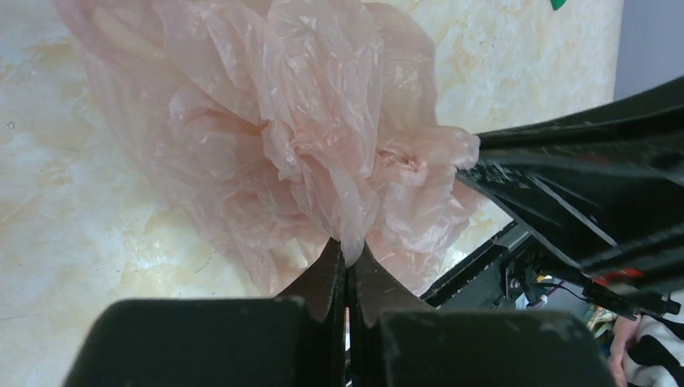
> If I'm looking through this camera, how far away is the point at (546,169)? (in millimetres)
About 149 millimetres.
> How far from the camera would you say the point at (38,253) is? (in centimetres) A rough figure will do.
About 17 centimetres.
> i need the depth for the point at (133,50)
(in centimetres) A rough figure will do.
About 17 centimetres.
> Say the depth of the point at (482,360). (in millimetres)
About 32 millimetres.
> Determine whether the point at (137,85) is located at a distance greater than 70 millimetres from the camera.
Yes.
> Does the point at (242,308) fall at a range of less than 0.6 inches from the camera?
No.
